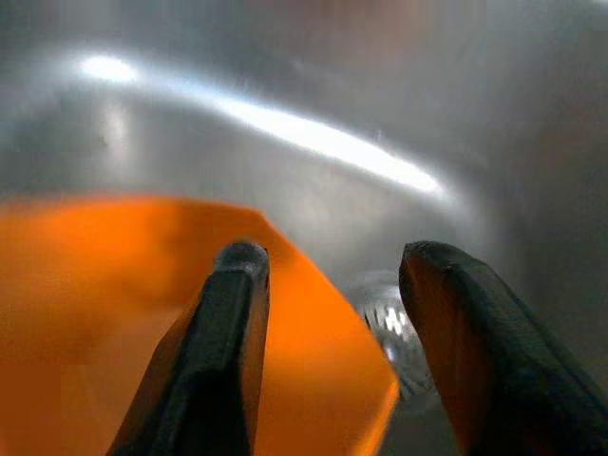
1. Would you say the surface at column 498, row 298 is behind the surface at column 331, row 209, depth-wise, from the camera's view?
No
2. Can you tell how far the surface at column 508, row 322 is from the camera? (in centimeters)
6.2
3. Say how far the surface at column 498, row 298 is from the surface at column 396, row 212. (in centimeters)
25.1
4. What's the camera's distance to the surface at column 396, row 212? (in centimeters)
31.3
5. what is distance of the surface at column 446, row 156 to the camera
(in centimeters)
30.3
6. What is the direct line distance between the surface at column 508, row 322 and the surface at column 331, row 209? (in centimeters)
24.2
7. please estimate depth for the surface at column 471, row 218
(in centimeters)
30.3
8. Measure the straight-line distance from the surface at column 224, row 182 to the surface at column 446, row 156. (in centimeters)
17.4
